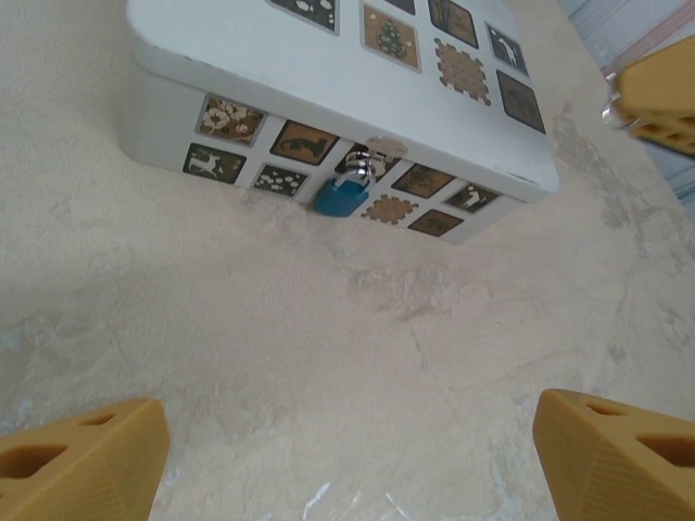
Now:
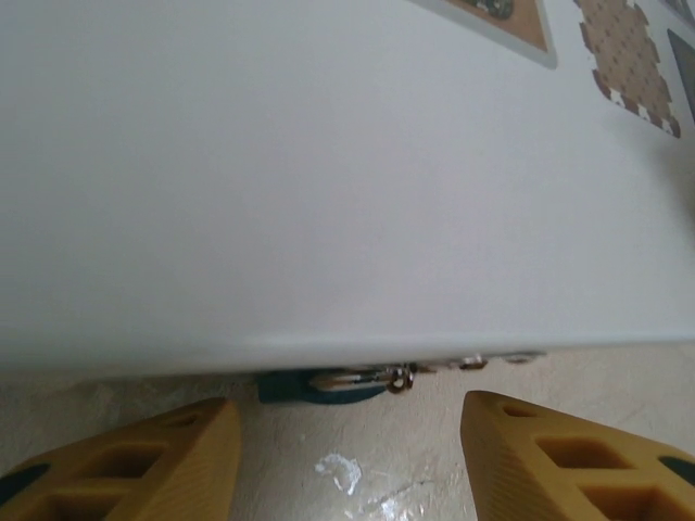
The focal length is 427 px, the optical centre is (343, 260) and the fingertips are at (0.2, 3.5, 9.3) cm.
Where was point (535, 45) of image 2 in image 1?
[413, 66]
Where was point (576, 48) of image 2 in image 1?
[433, 69]
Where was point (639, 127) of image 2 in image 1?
[462, 98]
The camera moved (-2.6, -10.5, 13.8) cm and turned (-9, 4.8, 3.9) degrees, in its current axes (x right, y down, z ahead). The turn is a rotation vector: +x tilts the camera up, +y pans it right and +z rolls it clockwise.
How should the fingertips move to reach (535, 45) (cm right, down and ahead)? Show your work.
Same point in image 1: (413, 66)
Lens distortion: small
Without the rotation = (413, 66) rotated by (9, -4.8, -3.9) degrees = (365, -23)
Disparity in x = 365 - 535 = -170 px
Pixels from centre = 365 - 343 = 22 px
Depth = (focal length · move right - pixels from centre · move ahead) / disparity = (427 · (-2.6) - 22 · 13.8) / (-170) = (-1110.2 - 303.6) / (-170) = -1413.8 / (-170) = 8.3 cm
Right of the camera = (x - centre x) · depth / focal length = (535 - 343) · 8.3 / 427 = 3.7 cm
Down from the camera = (y - centre y) · depth / focal length = (45 - 260) · 8.3 / 427 = -4.2 cm
Offset = (right, down, depth) - fingertips = (3.7, -4.2, 8.3) - (0.2, 3.5, 9.3) = (3.5, -7.7, -1.0) cm
If I closed now, would that point be between the fingertips? no
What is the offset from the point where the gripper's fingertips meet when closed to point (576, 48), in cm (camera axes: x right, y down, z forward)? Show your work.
Same point in image 1: (433, 69)
Lens distortion: small
Without the rotation = (433, 69) rotated by (9, -4.8, -3.9) degrees = (386, -20)
Disparity in x = 386 - 576 = -190 px
Pixels from centre = 386 - 343 = 43 px
Depth = (focal length · move right - pixels from centre · move ahead) / disparity = (427 · (-2.6) - 43 · 13.8) / (-190) = (-1110.2 - 593.4) / (-190) = -1703.6 / (-190) = 9.0 cm
Right of the camera = (x - centre x) · depth / focal length = (576 - 343) · 9.0 / 427 = 4.9 cm
Down from the camera = (y - centre y) · depth / focal length = (48 - 260) · 9.0 / 427 = -4.5 cm
Offset = (right, down, depth) - fingertips = (4.9, -4.5, 9.0) - (0.2, 3.5, 9.3) = (4.7, -8.0, -0.3) cm
If I closed now, would that point be between the fingertips? no
